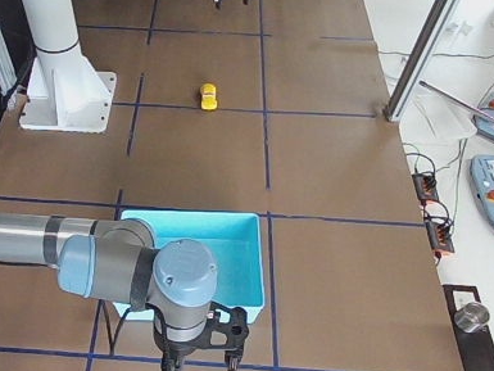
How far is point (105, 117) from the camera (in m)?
1.427
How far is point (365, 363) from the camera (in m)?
1.012
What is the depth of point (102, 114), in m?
1.433
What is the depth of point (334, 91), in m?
1.521
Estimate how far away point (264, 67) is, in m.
1.589
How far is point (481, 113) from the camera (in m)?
1.578
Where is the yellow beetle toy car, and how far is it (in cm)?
(208, 90), 147.5 cm
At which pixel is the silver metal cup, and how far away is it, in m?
(468, 317), 1.083 m
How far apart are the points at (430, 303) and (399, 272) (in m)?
0.096
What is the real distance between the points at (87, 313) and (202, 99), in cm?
77.0
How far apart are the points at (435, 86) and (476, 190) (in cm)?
48.0
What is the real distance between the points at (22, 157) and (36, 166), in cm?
5.4
